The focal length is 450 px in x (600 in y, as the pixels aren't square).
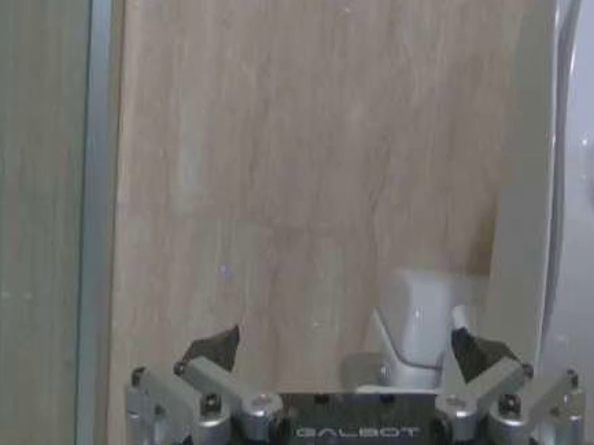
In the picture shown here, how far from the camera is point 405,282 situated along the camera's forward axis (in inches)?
21.62

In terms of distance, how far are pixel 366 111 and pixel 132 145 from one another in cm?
32.2

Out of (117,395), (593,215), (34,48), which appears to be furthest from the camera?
(117,395)

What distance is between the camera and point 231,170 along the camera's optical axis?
62.2 cm

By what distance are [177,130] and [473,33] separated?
43.6 centimetres

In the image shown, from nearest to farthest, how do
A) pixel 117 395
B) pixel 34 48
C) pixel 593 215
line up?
pixel 593 215, pixel 34 48, pixel 117 395

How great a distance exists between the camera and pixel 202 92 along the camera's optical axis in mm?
611

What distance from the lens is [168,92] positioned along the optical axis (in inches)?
23.90

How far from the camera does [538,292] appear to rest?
307mm

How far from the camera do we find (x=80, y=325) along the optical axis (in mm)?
590

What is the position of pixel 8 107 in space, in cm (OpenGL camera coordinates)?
(-36.2, 11.0, -58.6)

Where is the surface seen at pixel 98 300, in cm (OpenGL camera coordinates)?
(-25.9, -7.6, -60.7)

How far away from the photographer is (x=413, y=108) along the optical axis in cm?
64.1

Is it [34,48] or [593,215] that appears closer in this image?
[593,215]

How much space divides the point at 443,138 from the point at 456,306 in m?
0.246

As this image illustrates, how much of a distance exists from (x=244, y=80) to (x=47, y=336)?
0.354 metres

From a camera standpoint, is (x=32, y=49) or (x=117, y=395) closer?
(x=32, y=49)

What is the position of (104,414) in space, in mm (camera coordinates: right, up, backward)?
(-259, -195, -632)

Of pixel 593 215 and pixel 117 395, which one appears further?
pixel 117 395

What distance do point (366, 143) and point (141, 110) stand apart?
30.9cm

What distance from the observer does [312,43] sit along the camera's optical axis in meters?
0.620

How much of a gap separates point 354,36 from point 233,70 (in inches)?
6.81

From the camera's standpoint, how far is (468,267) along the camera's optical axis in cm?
67.4
